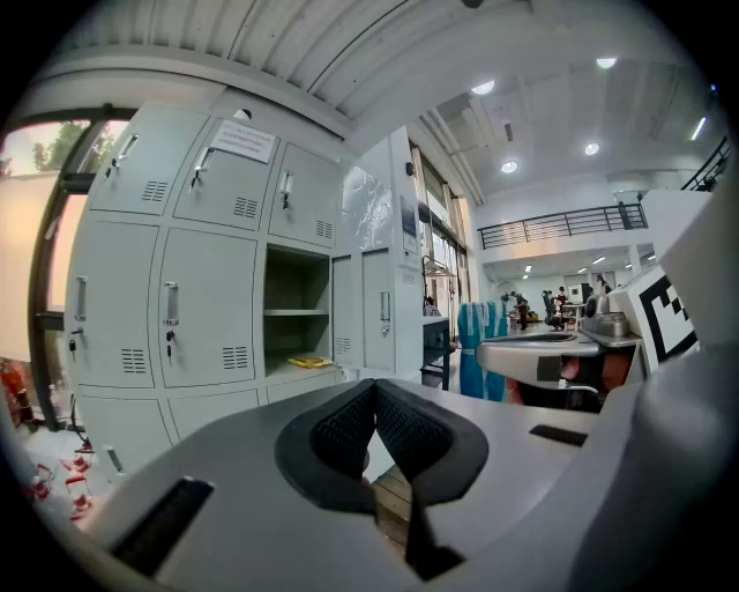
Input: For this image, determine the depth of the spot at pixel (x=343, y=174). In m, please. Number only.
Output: 0.717
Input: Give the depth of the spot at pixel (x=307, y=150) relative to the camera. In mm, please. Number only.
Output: 578
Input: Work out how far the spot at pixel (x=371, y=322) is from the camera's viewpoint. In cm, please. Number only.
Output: 57.1
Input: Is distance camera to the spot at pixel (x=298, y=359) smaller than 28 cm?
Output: Nope.
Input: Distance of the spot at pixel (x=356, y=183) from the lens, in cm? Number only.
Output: 85.2
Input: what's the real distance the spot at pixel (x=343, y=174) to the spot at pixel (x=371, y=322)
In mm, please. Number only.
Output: 688
